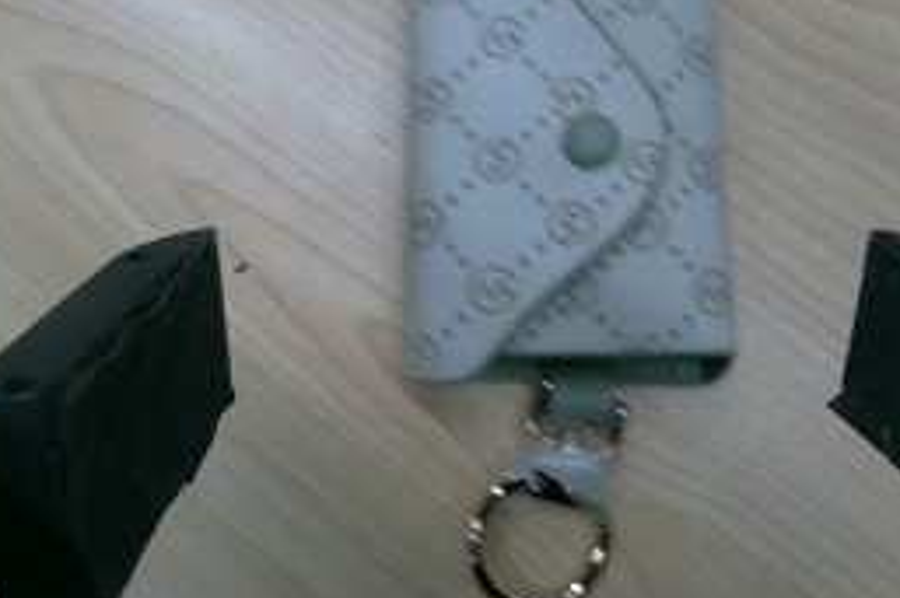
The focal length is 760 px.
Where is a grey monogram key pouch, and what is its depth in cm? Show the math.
Location: (569, 190)
Edge pixels: (414, 115), (719, 115)
Size in the image = 719 - 414 = 305 px
Real size ≈ 6.1 cm
Depth = focal length × real size / size in the image = 760 × 6.1 / 305 = 15.2 cm
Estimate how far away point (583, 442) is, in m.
0.15
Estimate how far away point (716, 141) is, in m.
0.15
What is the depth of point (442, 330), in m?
0.14
